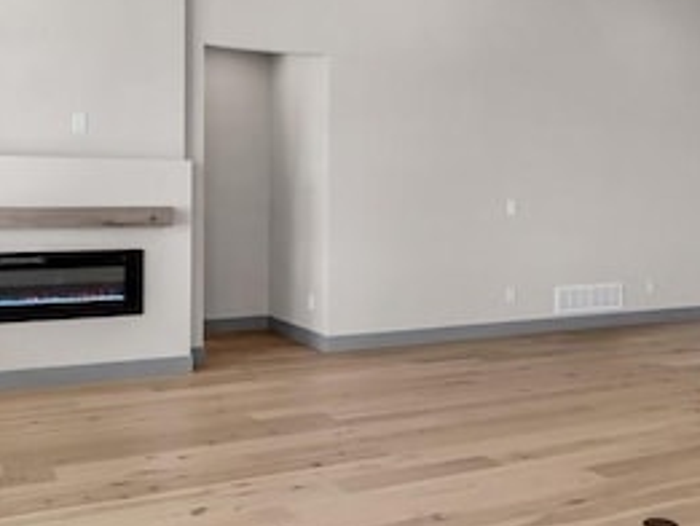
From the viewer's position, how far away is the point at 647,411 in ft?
17.7

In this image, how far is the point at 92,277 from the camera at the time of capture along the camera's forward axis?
635 centimetres

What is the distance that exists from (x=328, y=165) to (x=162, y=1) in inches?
69.7

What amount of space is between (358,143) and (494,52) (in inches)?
61.0

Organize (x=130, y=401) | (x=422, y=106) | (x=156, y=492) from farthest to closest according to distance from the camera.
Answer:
1. (x=422, y=106)
2. (x=130, y=401)
3. (x=156, y=492)

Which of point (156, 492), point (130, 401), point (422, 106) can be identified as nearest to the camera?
point (156, 492)

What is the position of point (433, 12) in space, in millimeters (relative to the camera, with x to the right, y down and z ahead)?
(698, -2095, 7636)

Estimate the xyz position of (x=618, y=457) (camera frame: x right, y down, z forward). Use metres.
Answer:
(1.29, 0.92, 4.52)

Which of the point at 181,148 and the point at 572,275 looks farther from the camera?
the point at 572,275

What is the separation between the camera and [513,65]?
8019 mm

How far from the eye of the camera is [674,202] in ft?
29.2

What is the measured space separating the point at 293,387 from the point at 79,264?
1613 mm

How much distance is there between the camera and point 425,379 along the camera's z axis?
641cm

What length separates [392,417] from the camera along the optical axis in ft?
17.7

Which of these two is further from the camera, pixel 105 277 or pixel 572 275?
pixel 572 275

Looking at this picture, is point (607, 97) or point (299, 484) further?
point (607, 97)

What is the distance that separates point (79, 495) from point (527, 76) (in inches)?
214

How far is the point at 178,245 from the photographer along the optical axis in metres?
6.58

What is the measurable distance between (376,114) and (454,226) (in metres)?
1.17

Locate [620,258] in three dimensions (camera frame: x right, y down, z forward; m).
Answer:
(2.54, -0.04, 8.65)

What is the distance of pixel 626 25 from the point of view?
853 centimetres

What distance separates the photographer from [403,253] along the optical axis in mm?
7652

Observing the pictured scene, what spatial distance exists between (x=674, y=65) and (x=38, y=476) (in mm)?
6947
